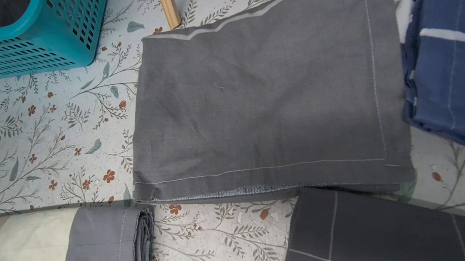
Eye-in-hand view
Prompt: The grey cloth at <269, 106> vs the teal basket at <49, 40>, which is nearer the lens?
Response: grey cloth

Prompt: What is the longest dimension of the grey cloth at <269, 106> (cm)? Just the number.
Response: 27.9

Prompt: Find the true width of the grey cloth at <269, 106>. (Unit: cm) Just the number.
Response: 18.9

